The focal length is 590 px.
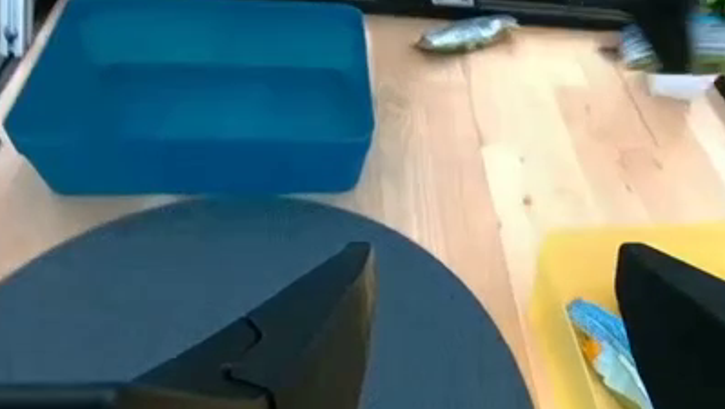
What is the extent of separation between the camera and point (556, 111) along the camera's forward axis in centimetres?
57.9

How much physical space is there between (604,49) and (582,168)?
8.47 inches

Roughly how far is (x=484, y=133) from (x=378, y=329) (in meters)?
0.23

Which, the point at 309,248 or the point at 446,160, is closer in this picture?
the point at 309,248

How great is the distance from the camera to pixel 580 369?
1.134 ft

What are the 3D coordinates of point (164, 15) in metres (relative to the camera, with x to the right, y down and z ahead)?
(-0.177, -0.172, 0.545)

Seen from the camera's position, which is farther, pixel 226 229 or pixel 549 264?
pixel 226 229

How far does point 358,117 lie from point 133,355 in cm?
26.8

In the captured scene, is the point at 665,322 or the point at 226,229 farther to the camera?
the point at 226,229

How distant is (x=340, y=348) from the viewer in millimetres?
82

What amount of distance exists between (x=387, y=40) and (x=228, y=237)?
30.2 centimetres

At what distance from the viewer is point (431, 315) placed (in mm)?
420

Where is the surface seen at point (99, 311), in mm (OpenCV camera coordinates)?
(-168, 68, 409)

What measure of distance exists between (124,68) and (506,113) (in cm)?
36.5

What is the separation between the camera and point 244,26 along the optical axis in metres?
0.56

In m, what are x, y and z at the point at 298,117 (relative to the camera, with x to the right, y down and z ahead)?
(-0.057, -0.081, 0.547)

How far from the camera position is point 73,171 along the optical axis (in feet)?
1.47

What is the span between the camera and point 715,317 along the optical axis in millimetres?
71

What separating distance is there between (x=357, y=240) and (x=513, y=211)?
0.14m

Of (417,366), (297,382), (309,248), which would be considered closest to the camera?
(297,382)

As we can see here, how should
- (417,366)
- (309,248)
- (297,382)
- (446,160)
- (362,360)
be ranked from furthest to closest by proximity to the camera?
1. (446,160)
2. (309,248)
3. (417,366)
4. (362,360)
5. (297,382)

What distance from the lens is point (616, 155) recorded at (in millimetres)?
542

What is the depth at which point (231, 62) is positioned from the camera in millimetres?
579
